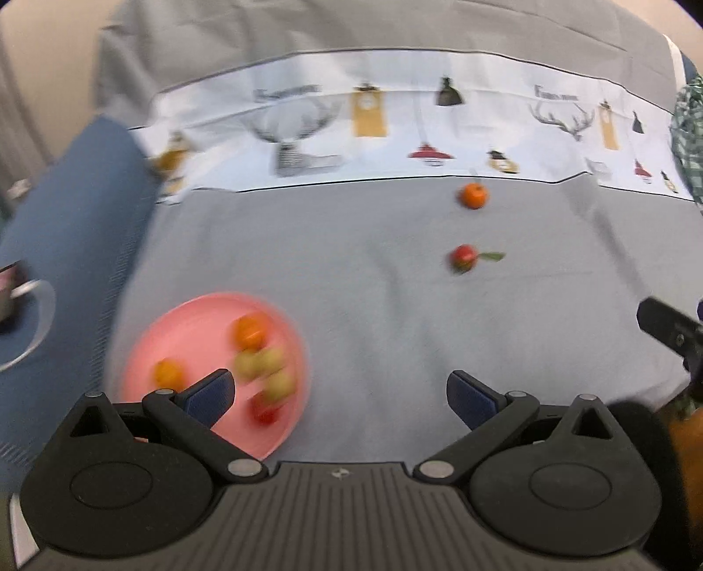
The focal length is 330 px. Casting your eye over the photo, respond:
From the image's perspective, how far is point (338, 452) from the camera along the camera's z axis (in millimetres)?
275

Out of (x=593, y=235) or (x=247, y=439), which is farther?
(x=593, y=235)

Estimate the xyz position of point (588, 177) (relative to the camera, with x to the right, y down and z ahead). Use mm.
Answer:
(464, -220, 462)

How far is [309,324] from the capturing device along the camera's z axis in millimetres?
357

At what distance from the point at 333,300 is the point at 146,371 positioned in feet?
0.752

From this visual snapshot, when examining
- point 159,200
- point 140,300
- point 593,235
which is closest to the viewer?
point 140,300

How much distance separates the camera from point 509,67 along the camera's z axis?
514 mm

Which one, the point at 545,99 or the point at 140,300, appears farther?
the point at 545,99

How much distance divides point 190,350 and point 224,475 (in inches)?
12.11

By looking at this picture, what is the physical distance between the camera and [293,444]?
27.8 centimetres

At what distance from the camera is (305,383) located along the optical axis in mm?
289

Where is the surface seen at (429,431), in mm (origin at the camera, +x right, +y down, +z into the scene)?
(82, 130, 282)

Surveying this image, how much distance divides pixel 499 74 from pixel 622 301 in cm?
51.7

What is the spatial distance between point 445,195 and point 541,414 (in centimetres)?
44.6

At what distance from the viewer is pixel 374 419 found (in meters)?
0.292

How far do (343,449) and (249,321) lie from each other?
15.6 centimetres

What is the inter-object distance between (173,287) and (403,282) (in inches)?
11.31

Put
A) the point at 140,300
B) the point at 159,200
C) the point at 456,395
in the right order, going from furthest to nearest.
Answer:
the point at 159,200, the point at 140,300, the point at 456,395

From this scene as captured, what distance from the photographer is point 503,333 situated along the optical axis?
33.5cm

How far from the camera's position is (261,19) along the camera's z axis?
1.378 ft

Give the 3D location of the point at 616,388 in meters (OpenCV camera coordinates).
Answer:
(0.327, 0.113, 0.276)

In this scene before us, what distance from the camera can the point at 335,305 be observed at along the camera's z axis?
370mm

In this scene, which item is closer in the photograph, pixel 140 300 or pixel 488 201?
pixel 140 300
